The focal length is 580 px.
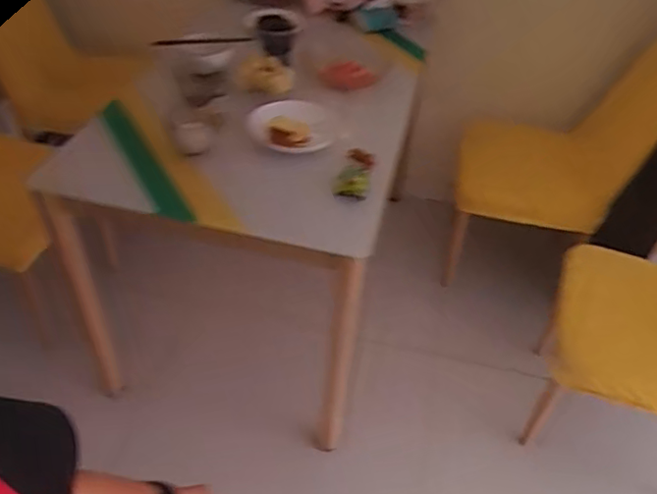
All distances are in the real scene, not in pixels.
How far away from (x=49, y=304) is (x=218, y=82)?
758 mm

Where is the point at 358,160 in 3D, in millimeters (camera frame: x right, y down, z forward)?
(67, -189, 1266)

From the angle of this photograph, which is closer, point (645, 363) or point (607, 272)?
point (645, 363)

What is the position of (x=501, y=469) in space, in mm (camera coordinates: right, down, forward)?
(474, 611, 1593)

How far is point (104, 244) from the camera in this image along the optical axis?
1.400m

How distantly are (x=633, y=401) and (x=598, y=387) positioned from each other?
78 mm

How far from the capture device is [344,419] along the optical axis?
1586mm

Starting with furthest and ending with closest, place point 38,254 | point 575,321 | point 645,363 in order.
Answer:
1. point 38,254
2. point 575,321
3. point 645,363

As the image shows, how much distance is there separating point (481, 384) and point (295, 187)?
2.661 ft

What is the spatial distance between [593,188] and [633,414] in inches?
24.84

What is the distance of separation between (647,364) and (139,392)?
132.7 cm

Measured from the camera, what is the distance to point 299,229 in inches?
60.23

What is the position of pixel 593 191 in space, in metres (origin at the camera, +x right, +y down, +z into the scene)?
(0.770, -0.163, 1.677)

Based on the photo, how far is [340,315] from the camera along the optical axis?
157.4 cm

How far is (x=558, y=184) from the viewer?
1706mm

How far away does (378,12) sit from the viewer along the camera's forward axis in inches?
72.03

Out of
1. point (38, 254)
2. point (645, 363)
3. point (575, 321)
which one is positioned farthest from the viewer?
point (38, 254)

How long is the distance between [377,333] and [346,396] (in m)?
0.202

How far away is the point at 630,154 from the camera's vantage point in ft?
5.384

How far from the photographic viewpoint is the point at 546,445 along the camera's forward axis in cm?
156.6

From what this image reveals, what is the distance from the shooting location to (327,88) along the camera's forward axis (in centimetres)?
150.7

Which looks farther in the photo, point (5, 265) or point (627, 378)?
point (5, 265)
